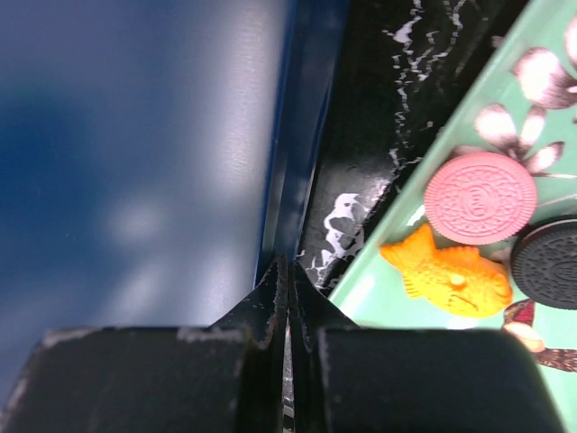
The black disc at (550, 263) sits 151 millimeters from the camera.
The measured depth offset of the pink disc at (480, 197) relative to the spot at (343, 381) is 123 millimeters.
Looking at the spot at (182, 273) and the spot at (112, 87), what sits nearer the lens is the spot at (112, 87).
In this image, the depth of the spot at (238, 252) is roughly 195 millimeters.
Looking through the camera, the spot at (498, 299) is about 163 millimeters away.
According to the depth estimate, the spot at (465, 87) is 149 millimeters from the camera.
